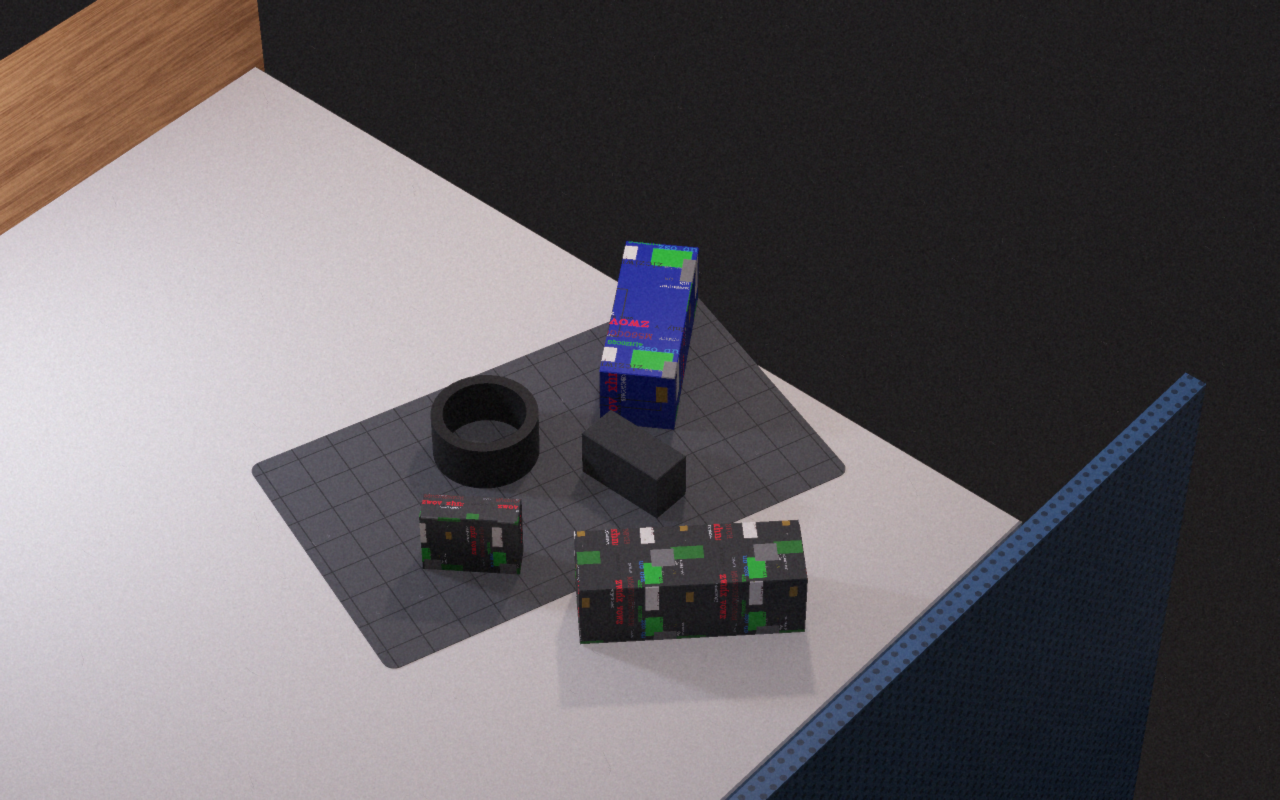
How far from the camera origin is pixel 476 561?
278.7cm

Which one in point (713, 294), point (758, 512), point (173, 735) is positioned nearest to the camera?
point (173, 735)

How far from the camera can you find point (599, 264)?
416.1cm

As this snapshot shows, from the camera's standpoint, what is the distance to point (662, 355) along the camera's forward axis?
289.5 centimetres

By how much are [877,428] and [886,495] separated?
3.567 ft

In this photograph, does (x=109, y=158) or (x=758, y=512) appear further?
(x=109, y=158)

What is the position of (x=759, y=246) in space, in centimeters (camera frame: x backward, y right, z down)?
(-418.6, 15.7, -20.2)

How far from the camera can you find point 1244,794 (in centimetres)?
354.3

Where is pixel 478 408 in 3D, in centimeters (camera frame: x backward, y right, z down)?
(-291.9, -14.8, 0.8)

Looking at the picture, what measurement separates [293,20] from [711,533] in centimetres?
198.3

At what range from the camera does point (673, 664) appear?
2.724 m

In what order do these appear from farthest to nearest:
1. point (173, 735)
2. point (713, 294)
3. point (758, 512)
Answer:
point (713, 294), point (758, 512), point (173, 735)

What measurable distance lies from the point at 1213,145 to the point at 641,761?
1.963m

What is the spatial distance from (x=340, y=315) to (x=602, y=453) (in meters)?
0.339

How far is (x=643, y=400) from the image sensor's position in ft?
9.512

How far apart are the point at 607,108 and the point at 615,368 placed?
1.549m

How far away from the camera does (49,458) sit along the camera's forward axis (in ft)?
9.507

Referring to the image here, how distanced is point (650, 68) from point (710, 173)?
238mm

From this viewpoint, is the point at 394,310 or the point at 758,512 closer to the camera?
the point at 758,512

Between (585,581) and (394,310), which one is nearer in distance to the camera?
(585,581)

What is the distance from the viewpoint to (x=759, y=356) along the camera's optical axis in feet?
13.251

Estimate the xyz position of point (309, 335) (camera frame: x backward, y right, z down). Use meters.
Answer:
(-3.012, -0.313, -0.061)

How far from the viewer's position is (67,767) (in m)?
2.645
